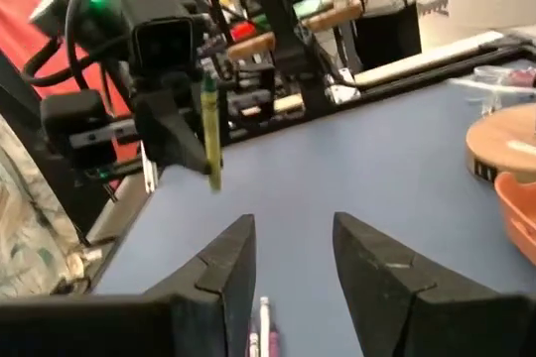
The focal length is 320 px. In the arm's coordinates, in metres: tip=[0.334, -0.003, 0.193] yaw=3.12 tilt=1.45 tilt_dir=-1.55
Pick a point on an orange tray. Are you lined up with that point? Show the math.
Orange tray: at (529, 199)
Going straight down, the gripper lands: below the picture
Offset right in the picture ≈ 0.190 m
Offset up in the picture ≈ 0.158 m
Picture right, in the arm's axes = (cos(yaw), sin(yaw)) = (cos(3.12), sin(3.12)) = (-1.000, 0.022)
Picture up, in the arm's axes = (-sin(yaw), cos(yaw)) = (-0.022, -1.000)
Move = offset right × picture right + offset up × picture up = 0.190 × (-1.000, 0.022) + 0.158 × (-0.022, -1.000) = (-0.193, -0.154) m
New position = tip + move = (0.334, -0.003) + (-0.193, -0.154) = (0.141, -0.157) m
Length of the move = √((-0.193)² + (-0.154)²) = 0.247 m
Lined up (within 0.02 m)? 0.247 ≥ 0.02, so no
